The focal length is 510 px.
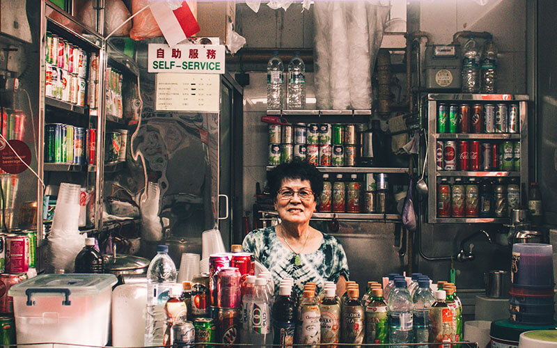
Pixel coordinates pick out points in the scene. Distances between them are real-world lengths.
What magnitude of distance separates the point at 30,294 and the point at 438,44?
3.84 metres

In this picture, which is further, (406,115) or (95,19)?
(406,115)

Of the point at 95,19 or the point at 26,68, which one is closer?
the point at 26,68

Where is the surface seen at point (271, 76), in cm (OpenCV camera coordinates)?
(-6, -84, 438)

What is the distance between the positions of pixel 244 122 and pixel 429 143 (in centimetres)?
173

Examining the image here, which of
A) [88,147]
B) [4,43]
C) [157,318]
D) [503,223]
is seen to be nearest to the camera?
[157,318]

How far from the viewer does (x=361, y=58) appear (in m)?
4.30

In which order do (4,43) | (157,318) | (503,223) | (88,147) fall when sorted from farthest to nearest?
(503,223)
(88,147)
(4,43)
(157,318)

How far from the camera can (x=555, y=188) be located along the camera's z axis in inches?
154

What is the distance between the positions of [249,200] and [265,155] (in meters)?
0.46

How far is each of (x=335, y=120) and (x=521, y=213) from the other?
68.1 inches

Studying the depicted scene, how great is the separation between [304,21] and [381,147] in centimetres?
142

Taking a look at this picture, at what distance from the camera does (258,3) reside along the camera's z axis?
2.69 m

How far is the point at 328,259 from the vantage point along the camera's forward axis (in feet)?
9.25

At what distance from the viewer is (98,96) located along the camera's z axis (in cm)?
310

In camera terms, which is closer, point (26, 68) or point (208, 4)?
point (26, 68)

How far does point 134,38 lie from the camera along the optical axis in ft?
10.7

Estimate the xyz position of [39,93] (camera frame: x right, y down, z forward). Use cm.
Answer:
(-116, -39, 244)

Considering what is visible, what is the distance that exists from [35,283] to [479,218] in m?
3.39

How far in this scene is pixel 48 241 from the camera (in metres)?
2.48

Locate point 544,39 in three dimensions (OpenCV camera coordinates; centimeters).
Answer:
(220, -112, 419)

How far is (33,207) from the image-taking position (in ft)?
8.11

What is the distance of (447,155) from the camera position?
412cm
